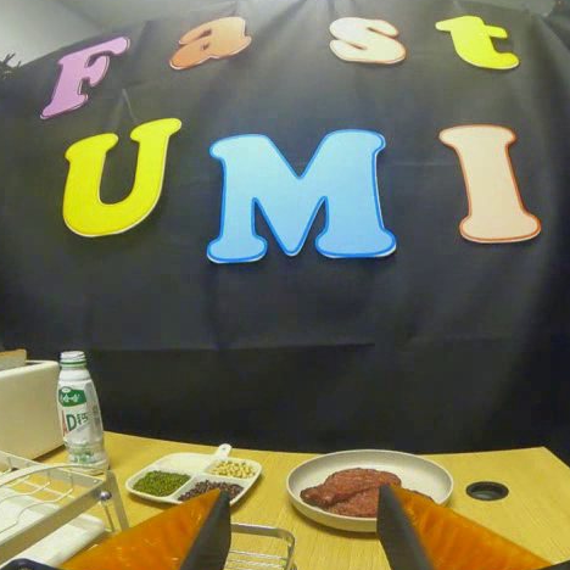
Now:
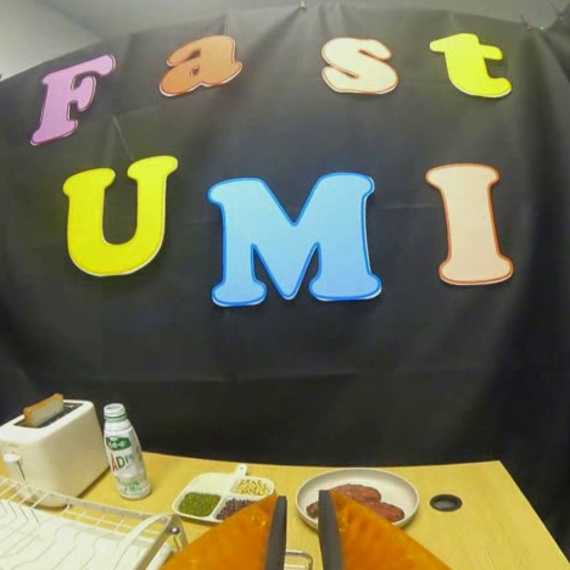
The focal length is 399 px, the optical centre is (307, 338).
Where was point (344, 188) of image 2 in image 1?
[353, 143]
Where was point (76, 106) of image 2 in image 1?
[87, 82]
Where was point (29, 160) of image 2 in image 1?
[37, 132]
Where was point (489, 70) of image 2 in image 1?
[495, 46]
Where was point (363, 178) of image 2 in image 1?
[373, 135]
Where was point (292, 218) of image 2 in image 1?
[298, 172]
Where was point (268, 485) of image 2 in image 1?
[254, 468]
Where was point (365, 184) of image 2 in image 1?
[376, 140]
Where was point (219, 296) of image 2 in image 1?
[215, 252]
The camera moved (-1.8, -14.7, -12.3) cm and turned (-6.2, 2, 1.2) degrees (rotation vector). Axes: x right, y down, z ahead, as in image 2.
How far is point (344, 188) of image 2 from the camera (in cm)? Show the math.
Same point in image 1: (353, 143)
Lens distortion: too large to triangulate
Depth ≈ 74.4 cm
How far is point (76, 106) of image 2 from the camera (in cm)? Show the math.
Same point in image 1: (87, 82)
Lens distortion: too large to triangulate
Depth ≈ 73.7 cm
